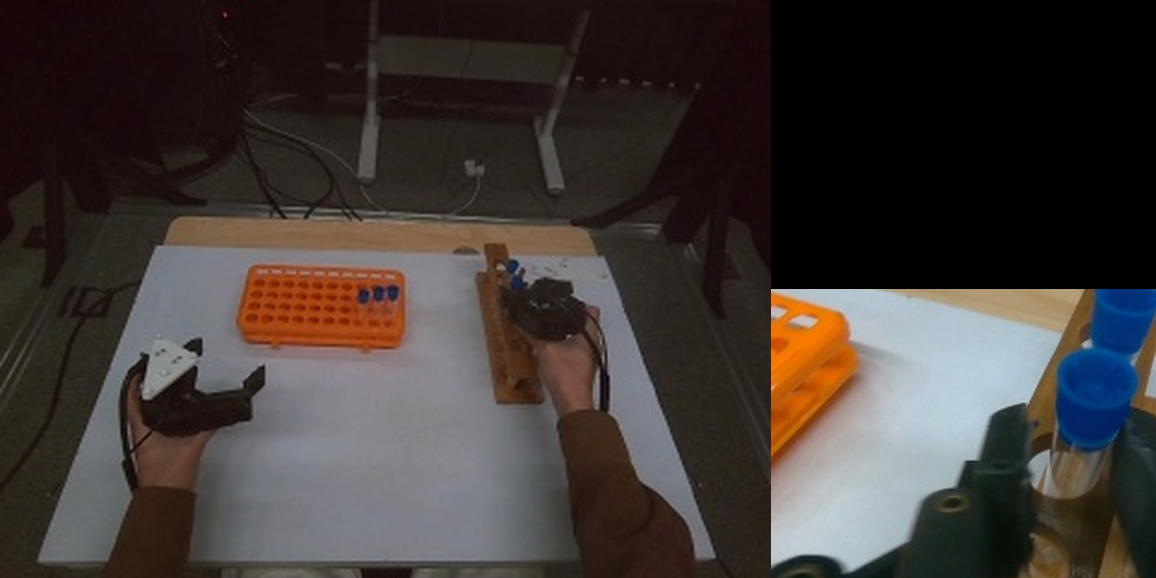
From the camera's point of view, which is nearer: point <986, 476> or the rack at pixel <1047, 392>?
point <986, 476>
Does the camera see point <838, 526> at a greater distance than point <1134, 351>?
yes
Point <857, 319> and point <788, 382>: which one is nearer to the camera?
point <788, 382>
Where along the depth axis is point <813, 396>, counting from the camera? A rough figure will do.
238mm
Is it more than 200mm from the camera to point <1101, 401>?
no
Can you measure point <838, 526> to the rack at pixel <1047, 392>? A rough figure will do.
137mm
